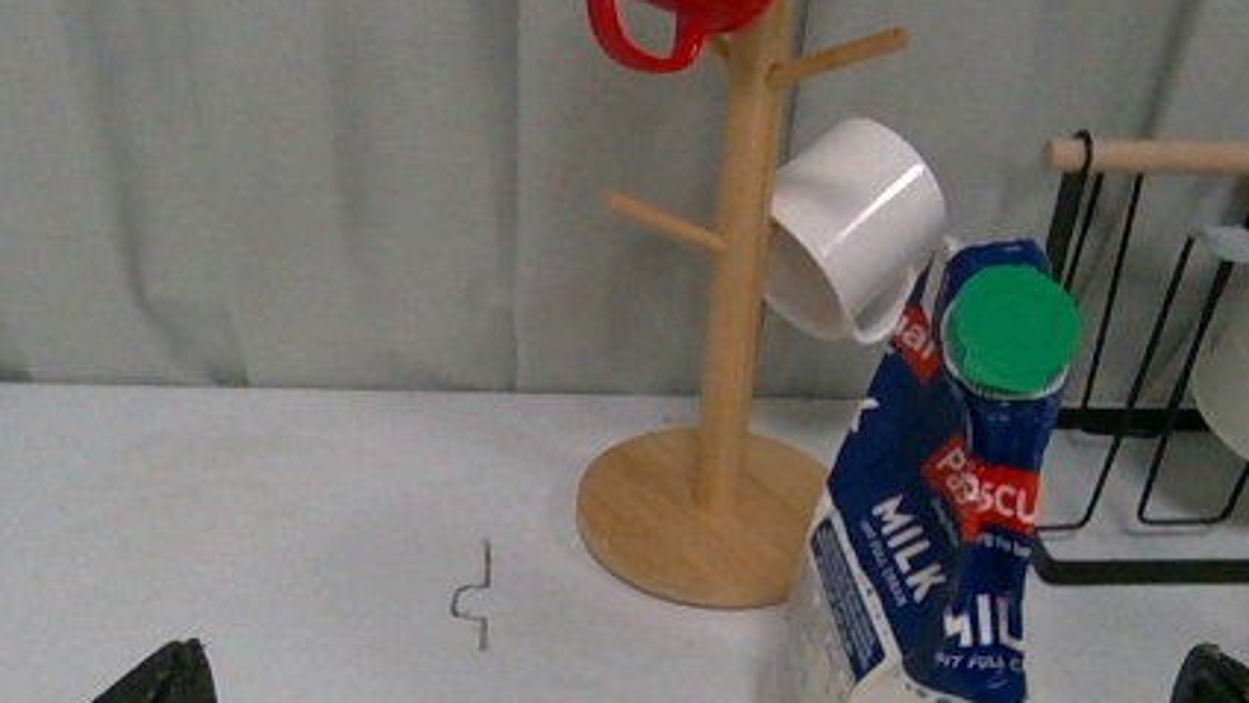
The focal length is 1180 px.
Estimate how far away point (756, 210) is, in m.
0.45
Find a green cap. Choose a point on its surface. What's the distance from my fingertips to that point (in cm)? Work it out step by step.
Where the fingertips would meet: pixel (667, 654), depth ≈ 10.2 cm
Green cap: pixel (1012, 330), depth ≈ 28.2 cm
Forward = object depth - fingertip depth = 28.2 - 10.2 = 18.0 cm
Right of the fingertips ≈ 9.9 cm
Down from the fingertips ≈ -4.0 cm
Total distance = sqrt(forward^2 + right^2 + down^2) = sqrt(18.0^2 + 9.9^2 + (-4.0)^2) = 20.9 cm
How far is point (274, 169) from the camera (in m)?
0.54
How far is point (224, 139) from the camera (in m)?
0.53
